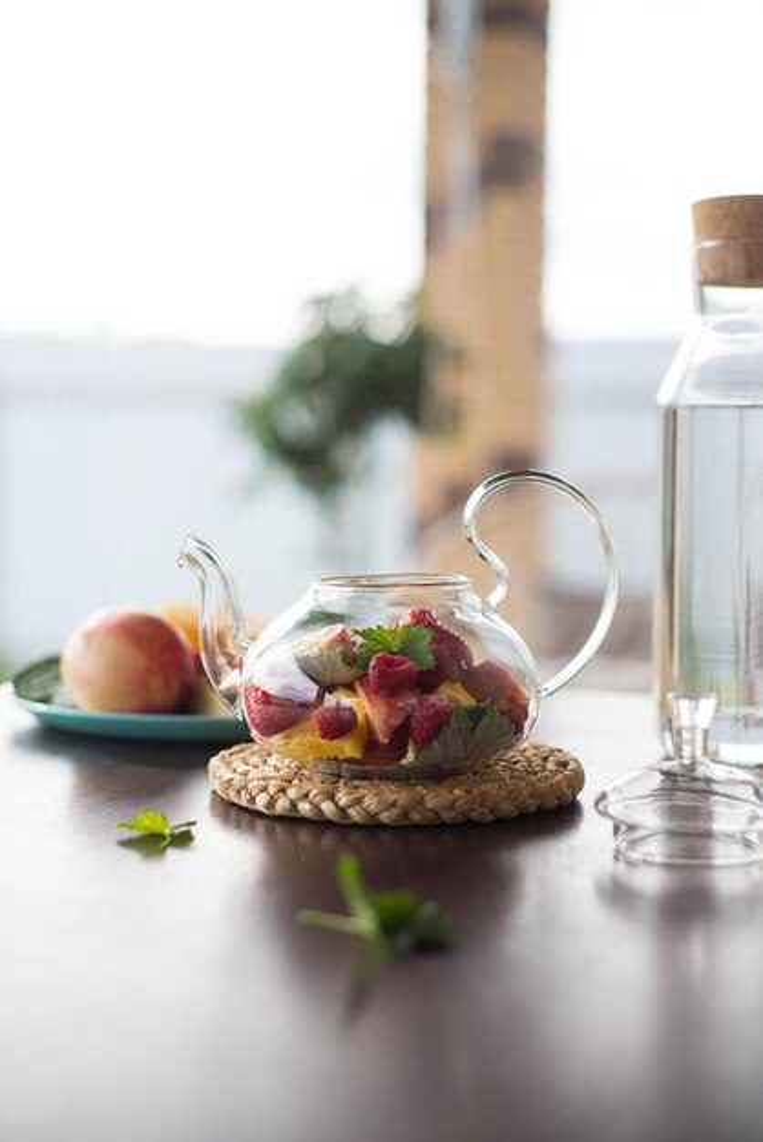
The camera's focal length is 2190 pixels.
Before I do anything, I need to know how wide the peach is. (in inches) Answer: 3.1
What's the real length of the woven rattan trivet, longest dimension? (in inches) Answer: 6.8
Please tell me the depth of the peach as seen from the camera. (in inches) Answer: 49.7
